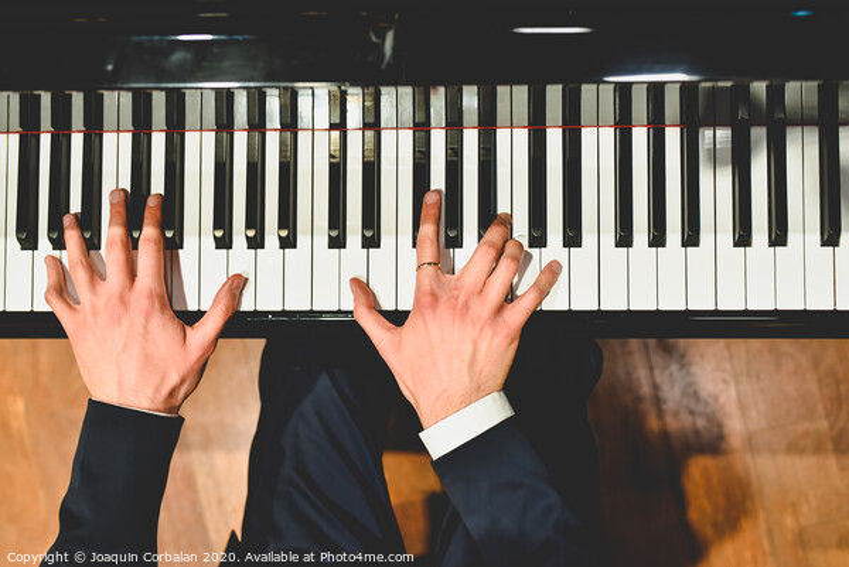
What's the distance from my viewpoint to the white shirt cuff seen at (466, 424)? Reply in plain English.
Measured from the camera, the white shirt cuff seen at (466, 424) is 54.1 centimeters away.
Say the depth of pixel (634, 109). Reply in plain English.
The estimated depth of pixel (634, 109) from the camera is 55.9 centimeters.
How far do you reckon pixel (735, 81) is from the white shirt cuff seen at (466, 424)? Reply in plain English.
Pixel (735, 81) and the white shirt cuff seen at (466, 424) sit about 33.9 centimeters from each other.
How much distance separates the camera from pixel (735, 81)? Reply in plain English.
The distance between the camera and pixel (735, 81) comes out to 54.7 centimeters.
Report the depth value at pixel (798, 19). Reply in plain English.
From where the picture was taken, pixel (798, 19) is about 53.7 centimeters away.
